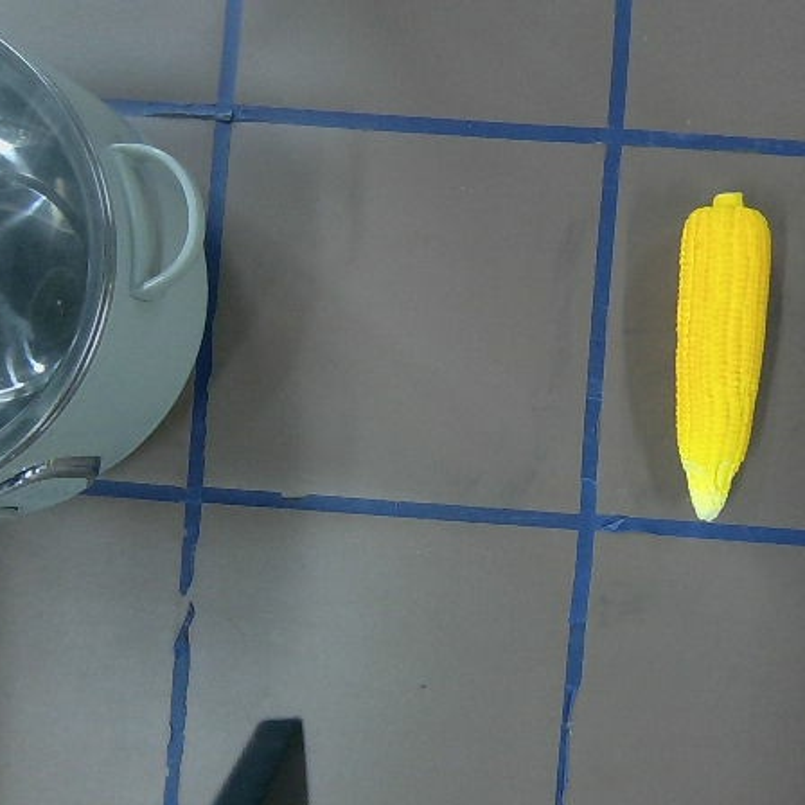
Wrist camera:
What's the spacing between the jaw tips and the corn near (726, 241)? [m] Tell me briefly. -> Straight-line range from the fingertips to the corn: 0.373 meters.
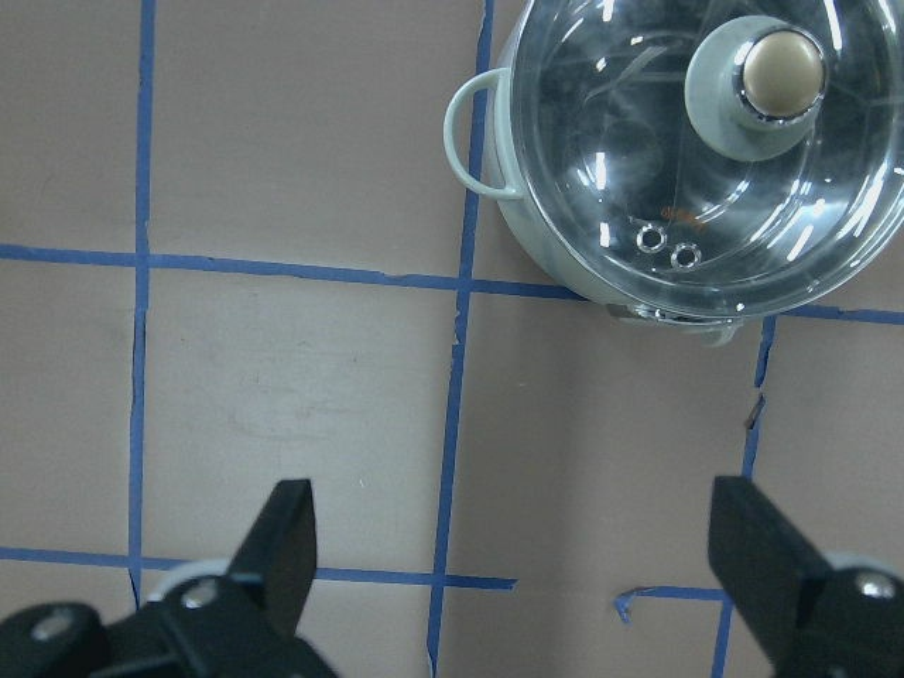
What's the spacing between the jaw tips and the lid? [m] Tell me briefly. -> Straight-line range from the fingertips to the lid: 0.367 meters.
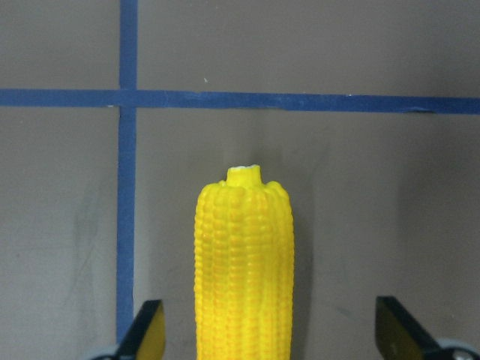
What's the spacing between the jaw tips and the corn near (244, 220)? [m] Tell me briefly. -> Straight-line range from the fingertips to the corn: 0.041 meters.
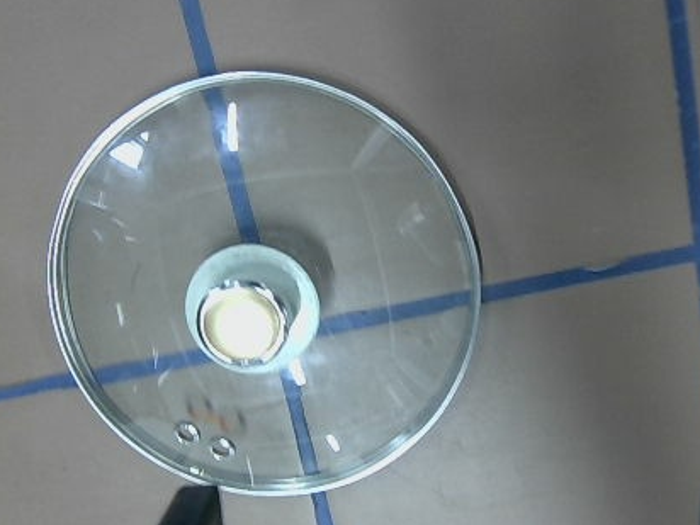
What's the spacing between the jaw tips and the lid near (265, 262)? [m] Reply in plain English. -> Straight-line range from the fingertips to the lid near (265, 262): 0.258 meters.
